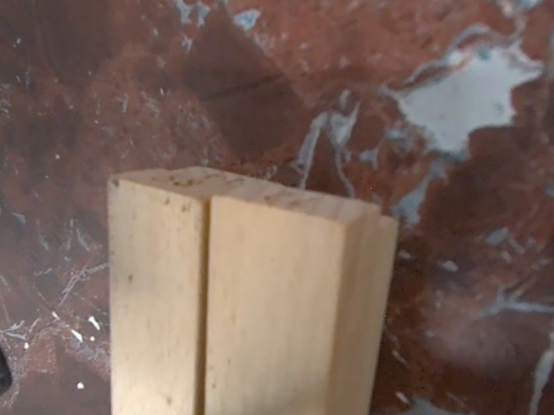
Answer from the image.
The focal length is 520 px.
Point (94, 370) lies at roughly 6.4 inches from the camera.
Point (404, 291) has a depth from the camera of 4.1 inches.
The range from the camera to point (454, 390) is 4.0 inches.
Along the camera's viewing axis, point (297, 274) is 3.2 inches out.
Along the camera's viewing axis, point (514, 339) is 3.7 inches out.
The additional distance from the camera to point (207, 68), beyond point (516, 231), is 1.1 inches.
